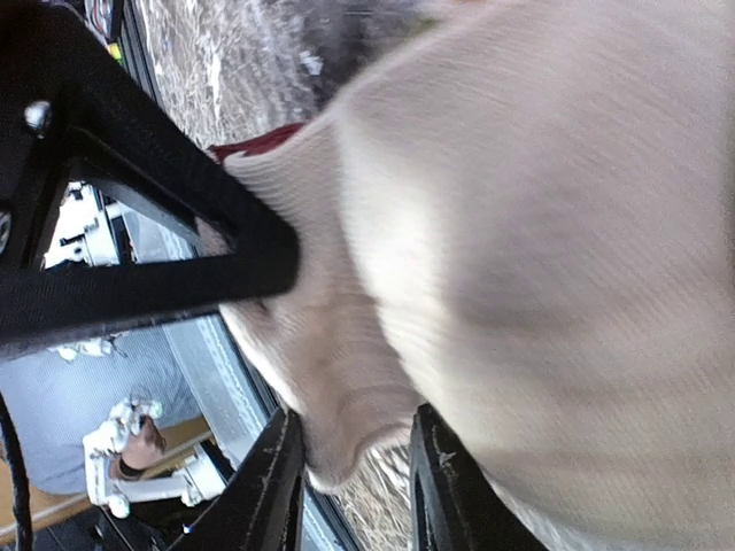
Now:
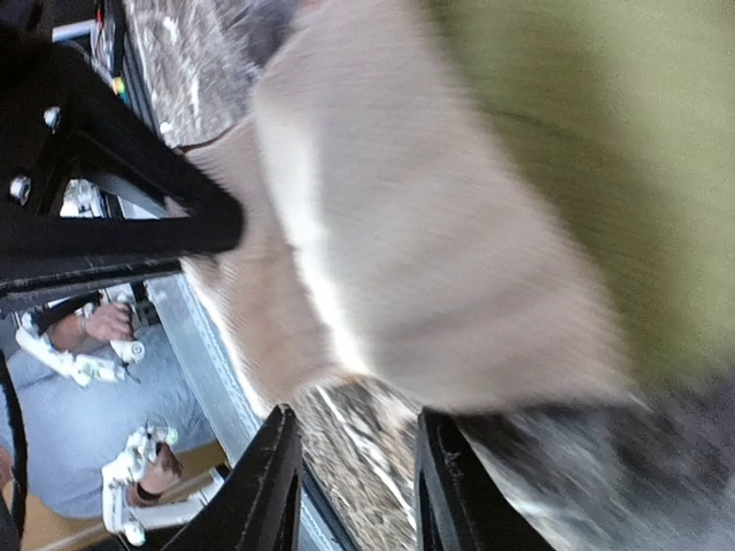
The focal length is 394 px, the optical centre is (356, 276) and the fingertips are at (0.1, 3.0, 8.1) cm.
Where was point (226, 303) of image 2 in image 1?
[284, 359]
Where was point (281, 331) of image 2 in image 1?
[346, 388]
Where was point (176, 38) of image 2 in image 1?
[192, 7]
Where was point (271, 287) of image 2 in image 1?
[335, 336]
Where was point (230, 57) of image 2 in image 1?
[271, 40]
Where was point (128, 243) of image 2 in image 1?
[151, 298]
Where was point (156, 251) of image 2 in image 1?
[189, 303]
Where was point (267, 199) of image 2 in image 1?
[337, 231]
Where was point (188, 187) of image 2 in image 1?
[229, 210]
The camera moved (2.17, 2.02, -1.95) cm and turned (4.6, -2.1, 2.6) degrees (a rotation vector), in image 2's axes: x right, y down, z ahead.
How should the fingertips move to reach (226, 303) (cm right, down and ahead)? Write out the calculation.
In image 1: (284, 359)
Lens distortion: small
Corrected for the turn = (284, 359) rotated by (-4.6, 2.1, -2.6) degrees = (302, 395)
Parallax in y = 395 - 303 = 92 px
Pixels from centre = 395 - 276 = 119 px
Depth = (focal length × move down - pixels from centre × move ahead) / parallax = (394 × 2.02 - 119 × (-1.95)) / 92 = (795.88 - (-232.05)) / 92 = 1027.93 / 92 = 11.2 cm
Right of the camera = (x - centre x) × depth / focal length = (226 - 356) × 11.2 / 394 = -3.7 cm
Down from the camera = (y - centre y) × depth / focal length = (303 - 276) × 11.2 / 394 = 0.8 cm
From the fingertips = (right, down, depth) - fingertips = (-3.7, 0.8, 11.2) - (0.1, 3.0, 8.1) = (-3.8, -2.2, 3.1) cm
If I closed now, would that point be between the fingertips? no
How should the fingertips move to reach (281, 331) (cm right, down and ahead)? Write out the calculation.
In image 1: (346, 388)
Lens distortion: small
Corrected for the turn = (346, 388) rotated by (-4.6, 2.1, -2.6) degrees = (366, 423)
Parallax in y = 423 - 331 = 92 px
Pixels from centre = 423 - 276 = 147 px
Depth = (focal length × move down - pixels from centre × move ahead) / parallax = (394 × 2.02 - 147 × (-1.95)) / 92 = (795.88 - (-286.65)) / 92 = 1082.53 / 92 = 11.8 cm
Right of the camera = (x - centre x) × depth / focal length = (281 - 356) × 11.8 / 394 = -2.2 cm
Down from the camera = (y - centre y) × depth / focal length = (331 - 276) × 11.8 / 394 = 1.6 cm
From the fingertips = (right, down, depth) - fingertips = (-2.2, 1.6, 11.8) - (0.1, 3.0, 8.1) = (-2.3, -1.4, 3.7) cm
If I closed now, would that point be between the fingertips? no
